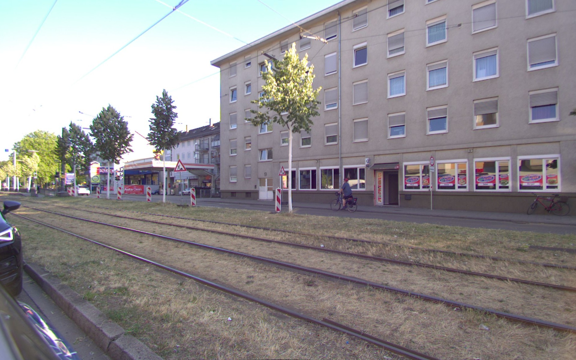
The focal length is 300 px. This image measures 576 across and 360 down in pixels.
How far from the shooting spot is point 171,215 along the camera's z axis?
14678 millimetres

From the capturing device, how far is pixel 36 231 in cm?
907

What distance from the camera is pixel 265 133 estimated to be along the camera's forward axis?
1111 inches

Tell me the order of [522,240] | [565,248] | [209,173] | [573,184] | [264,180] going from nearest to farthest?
[565,248] < [522,240] < [573,184] < [264,180] < [209,173]

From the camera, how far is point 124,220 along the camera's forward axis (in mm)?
12794

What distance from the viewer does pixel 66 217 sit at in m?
14.2

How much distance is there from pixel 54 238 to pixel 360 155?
1826cm

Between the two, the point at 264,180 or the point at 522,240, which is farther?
the point at 264,180

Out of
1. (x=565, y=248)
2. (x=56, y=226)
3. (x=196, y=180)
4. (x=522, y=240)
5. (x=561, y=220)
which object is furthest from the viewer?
(x=196, y=180)

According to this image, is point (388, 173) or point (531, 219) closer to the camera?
point (531, 219)

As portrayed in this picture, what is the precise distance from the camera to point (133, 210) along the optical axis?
1850cm

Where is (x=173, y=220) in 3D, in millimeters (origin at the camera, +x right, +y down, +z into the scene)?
(-4720, 1735, 12889)

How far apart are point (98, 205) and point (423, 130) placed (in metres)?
23.7

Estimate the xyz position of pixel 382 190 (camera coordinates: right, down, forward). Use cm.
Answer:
(686, 75, 2085)

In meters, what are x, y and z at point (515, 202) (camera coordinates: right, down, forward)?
(12.38, 1.21, 15.95)

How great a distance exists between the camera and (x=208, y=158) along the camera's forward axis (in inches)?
2366

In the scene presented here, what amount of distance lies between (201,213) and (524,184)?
1695 cm

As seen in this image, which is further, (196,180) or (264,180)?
(196,180)

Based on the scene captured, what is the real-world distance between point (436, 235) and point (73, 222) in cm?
1320

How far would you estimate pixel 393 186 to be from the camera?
23.6m

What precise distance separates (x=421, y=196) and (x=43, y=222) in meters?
19.8

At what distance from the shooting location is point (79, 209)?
20.1 m

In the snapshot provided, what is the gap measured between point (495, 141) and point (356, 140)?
8440 mm
